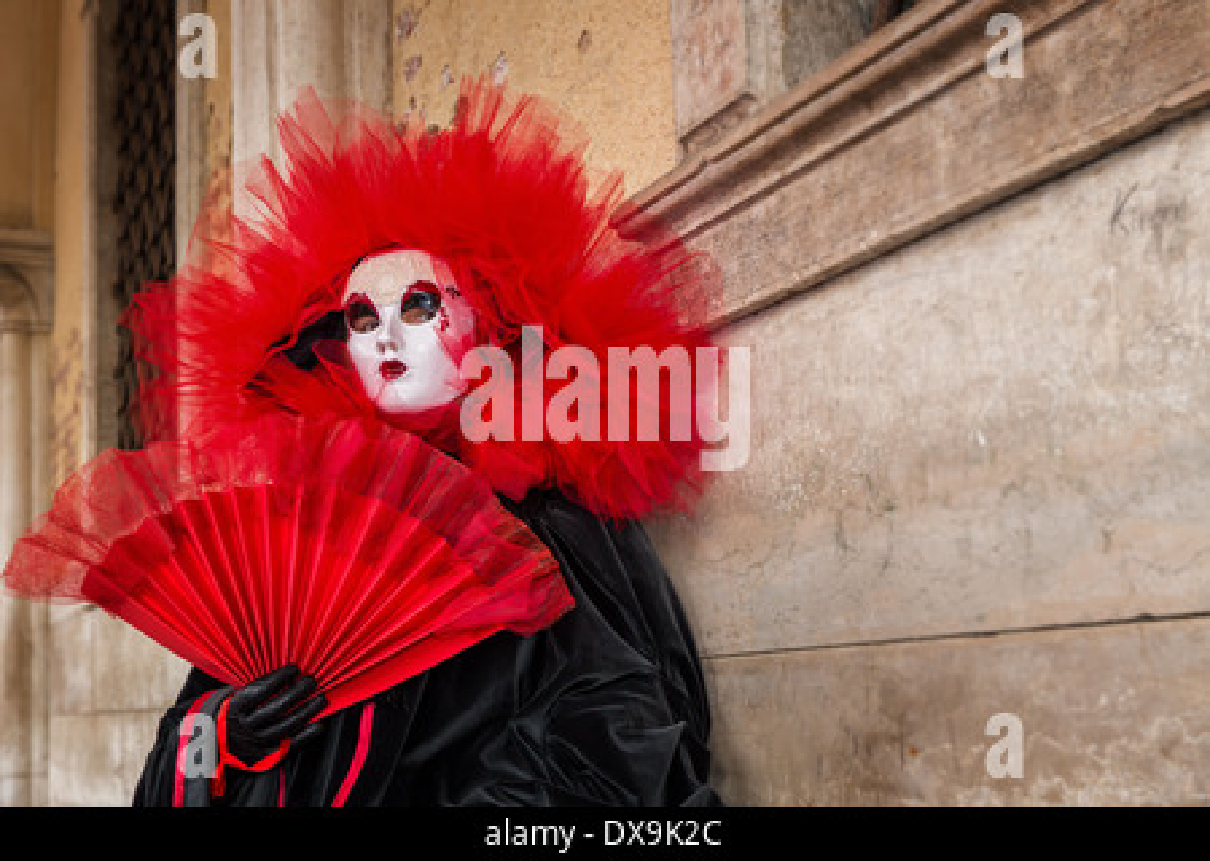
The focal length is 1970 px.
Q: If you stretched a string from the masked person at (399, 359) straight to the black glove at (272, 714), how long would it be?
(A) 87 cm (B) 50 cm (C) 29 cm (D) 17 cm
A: (B)
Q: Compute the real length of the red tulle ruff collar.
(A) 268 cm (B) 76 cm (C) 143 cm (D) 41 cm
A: (B)
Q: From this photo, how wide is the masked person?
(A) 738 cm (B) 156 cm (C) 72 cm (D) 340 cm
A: (C)
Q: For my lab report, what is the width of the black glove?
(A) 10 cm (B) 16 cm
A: (A)
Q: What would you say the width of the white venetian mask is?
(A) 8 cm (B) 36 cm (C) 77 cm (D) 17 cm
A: (D)
